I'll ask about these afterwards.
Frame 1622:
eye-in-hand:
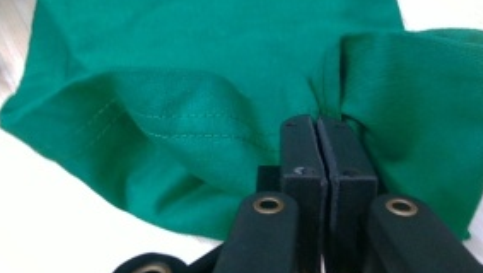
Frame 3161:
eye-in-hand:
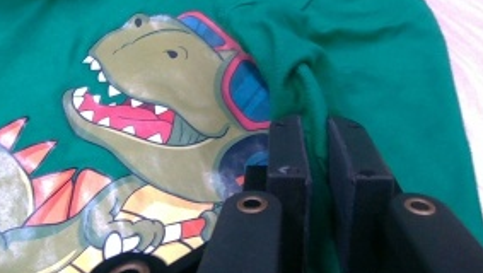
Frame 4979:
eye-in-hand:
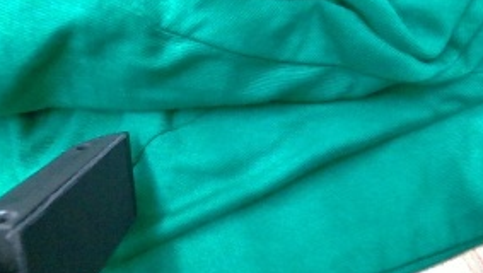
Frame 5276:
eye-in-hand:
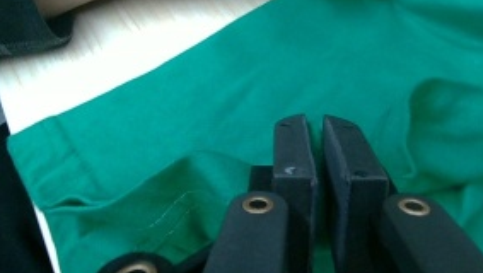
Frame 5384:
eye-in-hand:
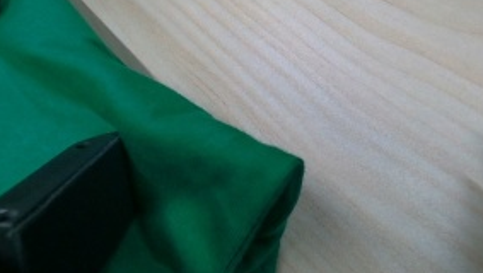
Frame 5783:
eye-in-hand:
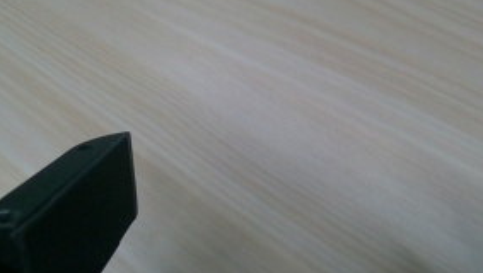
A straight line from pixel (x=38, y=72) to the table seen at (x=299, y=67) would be 4 inches long.
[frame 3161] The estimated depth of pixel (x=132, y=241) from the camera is 5 inches.
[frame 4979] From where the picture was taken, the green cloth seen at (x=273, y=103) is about 3 inches away.
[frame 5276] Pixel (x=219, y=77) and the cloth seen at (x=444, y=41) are 4 inches apart.
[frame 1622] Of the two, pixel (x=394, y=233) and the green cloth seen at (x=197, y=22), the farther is the green cloth seen at (x=197, y=22).
